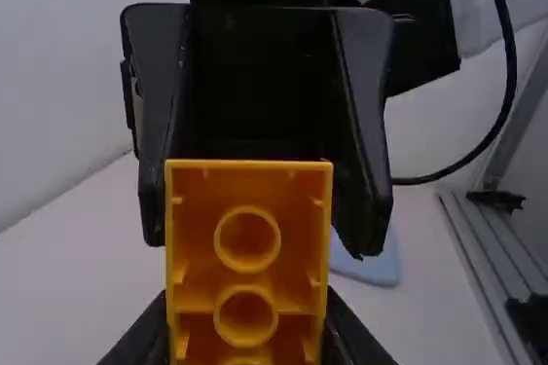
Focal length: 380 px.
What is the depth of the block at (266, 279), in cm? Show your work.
True size ≈ 3.1 cm
Opposite edges: (166, 279), (327, 279)
Apparent size = 327 − 166 = 161 px
Depth = focal length × true size ÷ apparent size = 380 × 3.1 ÷ 161 = 7.3 cm
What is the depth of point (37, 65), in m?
0.543
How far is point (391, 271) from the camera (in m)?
0.582
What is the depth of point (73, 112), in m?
0.641
